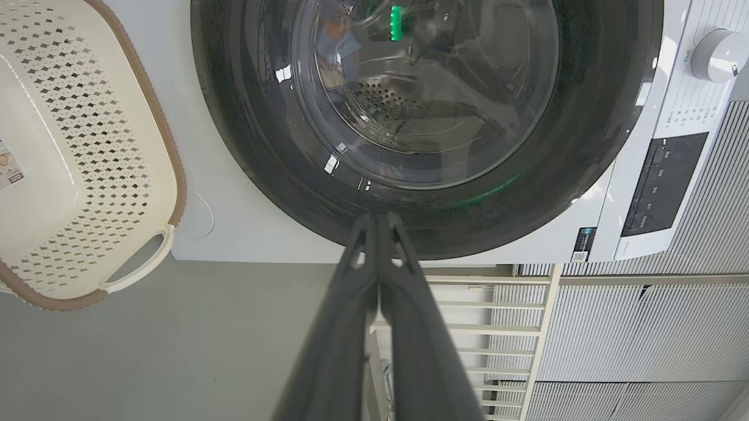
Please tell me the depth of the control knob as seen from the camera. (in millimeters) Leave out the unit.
328
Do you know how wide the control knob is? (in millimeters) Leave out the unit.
53
